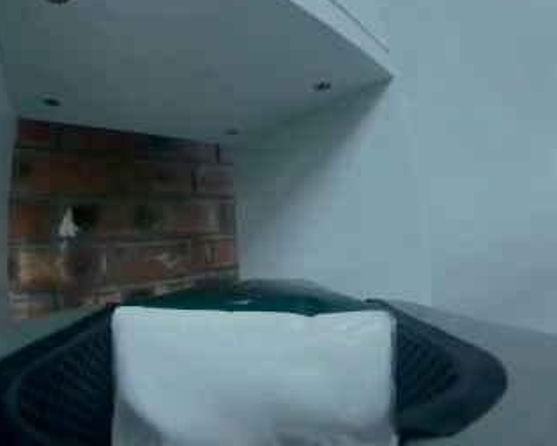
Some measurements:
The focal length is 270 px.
[INFO] farthest of point 437,238 and the brick wall at 126,222: brick wall at 126,222
[INFO] range to point 352,328 (metres): 0.07
[INFO] point 94,298 vs point 377,154 depth delta (metres): 0.09
[INFO] point 450,94 depth estimate (metres): 0.18
[INFO] camera range to point 354,91 (metres): 0.21
[INFO] point 87,253 z-depth (metres): 0.29
[INFO] estimated 3D distance, the brick wall at 126,222 to point 377,154 (metres): 0.31
